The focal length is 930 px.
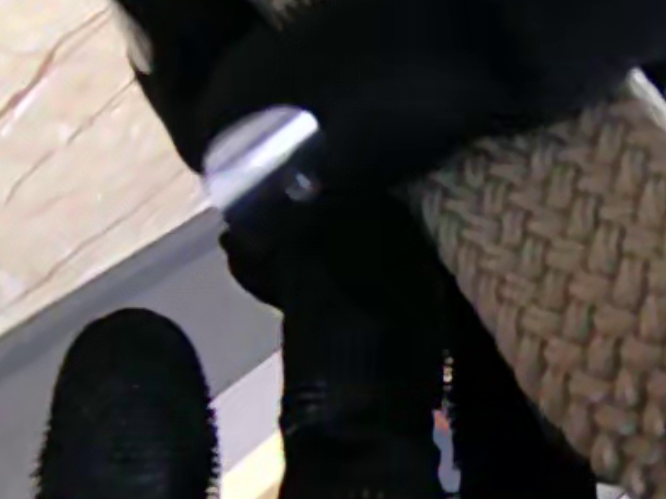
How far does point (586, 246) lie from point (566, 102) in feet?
0.050

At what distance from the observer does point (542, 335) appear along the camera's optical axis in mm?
97

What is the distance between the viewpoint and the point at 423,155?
98 mm

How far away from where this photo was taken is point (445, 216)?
10.4cm

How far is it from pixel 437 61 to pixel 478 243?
22 millimetres

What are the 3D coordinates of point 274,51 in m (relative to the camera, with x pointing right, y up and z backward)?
(-0.005, 0.018, -0.093)

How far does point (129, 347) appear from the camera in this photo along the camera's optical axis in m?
0.110

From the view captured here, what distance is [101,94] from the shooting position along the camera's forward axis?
369 millimetres

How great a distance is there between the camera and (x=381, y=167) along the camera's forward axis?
0.098 m

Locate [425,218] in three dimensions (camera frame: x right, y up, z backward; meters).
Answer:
(0.011, 0.003, -0.105)

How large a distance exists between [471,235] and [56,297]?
0.400 m

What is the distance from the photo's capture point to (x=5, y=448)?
43.5 cm

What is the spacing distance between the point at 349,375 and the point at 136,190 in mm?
362

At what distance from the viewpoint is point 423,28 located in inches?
3.42

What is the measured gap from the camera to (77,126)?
37.4 cm

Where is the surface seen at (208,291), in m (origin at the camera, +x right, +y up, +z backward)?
(-0.059, -0.022, -0.492)
